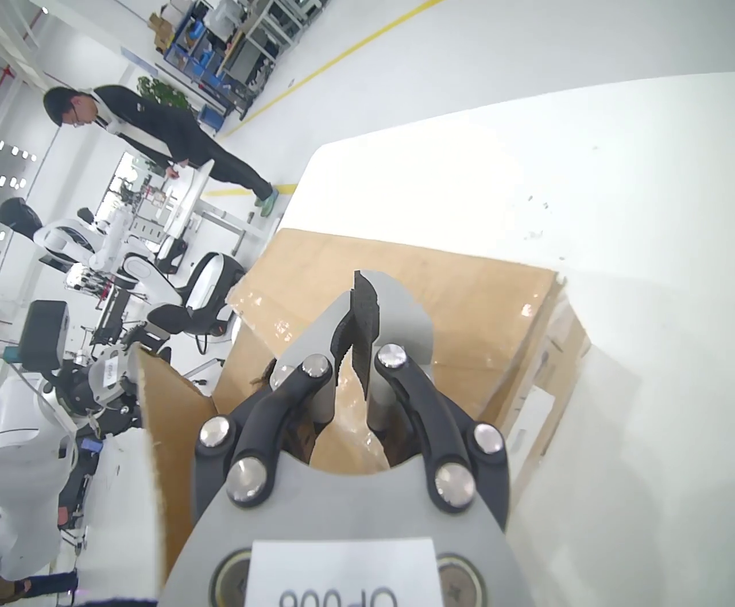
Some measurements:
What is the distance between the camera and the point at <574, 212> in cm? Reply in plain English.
From the lens, the point at <574, 212> is about 26 cm away.
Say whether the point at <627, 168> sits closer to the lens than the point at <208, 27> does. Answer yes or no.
yes
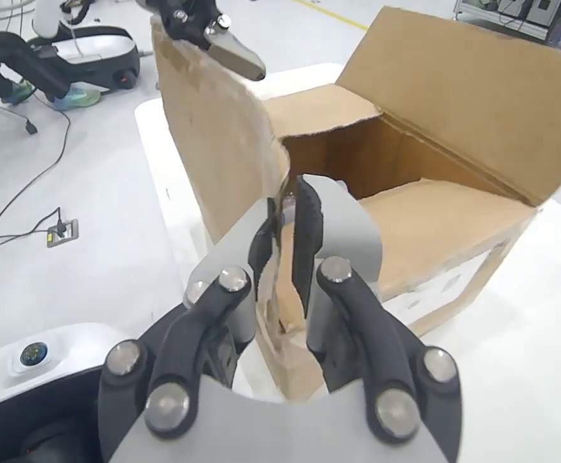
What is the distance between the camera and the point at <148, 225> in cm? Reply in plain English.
From the lens, the point at <148, 225> is about 127 cm away.
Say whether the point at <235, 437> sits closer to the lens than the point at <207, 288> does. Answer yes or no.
yes
